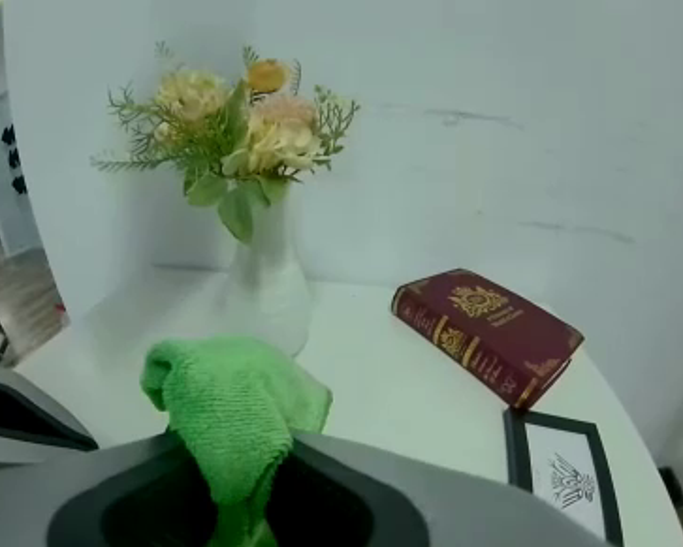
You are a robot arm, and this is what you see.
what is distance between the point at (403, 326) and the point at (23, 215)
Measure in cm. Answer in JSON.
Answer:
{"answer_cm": 527}
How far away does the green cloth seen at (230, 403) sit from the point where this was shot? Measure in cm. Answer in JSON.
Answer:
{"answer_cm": 7}
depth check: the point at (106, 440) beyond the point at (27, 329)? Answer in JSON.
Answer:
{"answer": false}
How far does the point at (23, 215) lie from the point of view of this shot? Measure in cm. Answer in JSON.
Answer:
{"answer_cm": 250}
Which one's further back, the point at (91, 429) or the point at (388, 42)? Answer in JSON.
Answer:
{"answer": "point at (388, 42)"}
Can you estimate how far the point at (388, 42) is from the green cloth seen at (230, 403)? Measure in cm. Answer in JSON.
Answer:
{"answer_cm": 49}
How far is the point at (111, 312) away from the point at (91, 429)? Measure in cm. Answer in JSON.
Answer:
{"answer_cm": 24}
